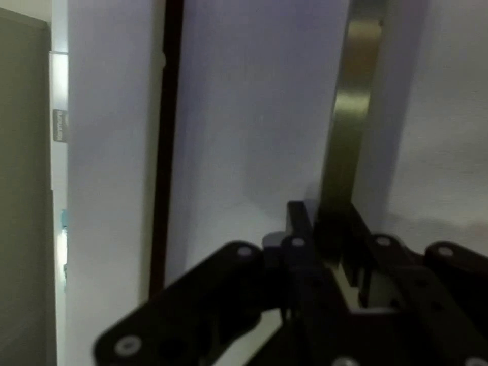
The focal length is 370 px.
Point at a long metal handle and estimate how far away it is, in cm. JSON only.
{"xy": [352, 117], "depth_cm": 14.1}
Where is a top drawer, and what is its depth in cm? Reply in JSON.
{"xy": [247, 127], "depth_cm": 16.4}
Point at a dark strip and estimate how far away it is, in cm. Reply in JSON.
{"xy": [169, 142], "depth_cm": 16.6}
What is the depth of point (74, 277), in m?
0.167
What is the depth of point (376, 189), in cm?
15.9
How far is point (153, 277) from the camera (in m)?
0.173
